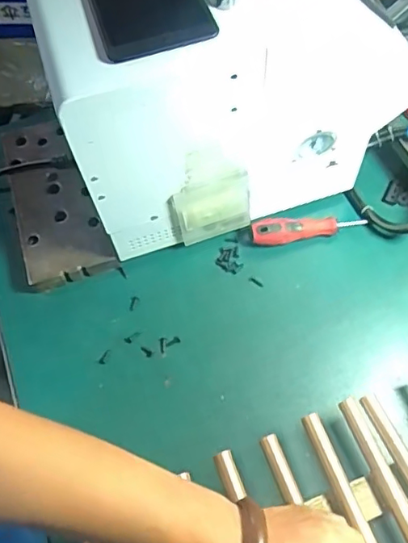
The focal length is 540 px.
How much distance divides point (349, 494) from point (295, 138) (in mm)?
333

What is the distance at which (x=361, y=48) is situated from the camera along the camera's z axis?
1.527ft

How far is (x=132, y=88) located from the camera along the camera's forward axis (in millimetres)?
399

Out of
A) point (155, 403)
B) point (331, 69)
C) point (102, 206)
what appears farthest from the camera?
point (155, 403)

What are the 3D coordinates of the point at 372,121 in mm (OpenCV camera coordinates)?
(175, -156, 545)

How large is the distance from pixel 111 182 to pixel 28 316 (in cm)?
21.8

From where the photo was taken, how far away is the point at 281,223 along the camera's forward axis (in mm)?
626

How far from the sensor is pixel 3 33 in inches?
47.13

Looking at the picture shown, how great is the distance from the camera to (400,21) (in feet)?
2.234

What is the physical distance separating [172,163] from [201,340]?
0.210m

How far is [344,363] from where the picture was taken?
59.3cm

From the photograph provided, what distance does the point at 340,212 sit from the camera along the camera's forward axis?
2.258ft

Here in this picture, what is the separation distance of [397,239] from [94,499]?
1.454ft

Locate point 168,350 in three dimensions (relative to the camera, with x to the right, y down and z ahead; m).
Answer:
(-0.039, 0.086, 0.608)

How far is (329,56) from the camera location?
0.449m

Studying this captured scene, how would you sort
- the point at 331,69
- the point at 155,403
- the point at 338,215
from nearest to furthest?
1. the point at 331,69
2. the point at 155,403
3. the point at 338,215

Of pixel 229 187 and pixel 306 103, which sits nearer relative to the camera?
pixel 306 103

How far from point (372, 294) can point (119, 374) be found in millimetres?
299

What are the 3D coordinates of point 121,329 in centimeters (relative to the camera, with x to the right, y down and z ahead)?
(-9.2, 6.4, 62.0)

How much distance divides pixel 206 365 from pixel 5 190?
354mm

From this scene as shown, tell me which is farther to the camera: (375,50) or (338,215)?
(338,215)

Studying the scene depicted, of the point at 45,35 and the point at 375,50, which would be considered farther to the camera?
the point at 45,35

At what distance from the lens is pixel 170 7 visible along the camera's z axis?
1.966 feet
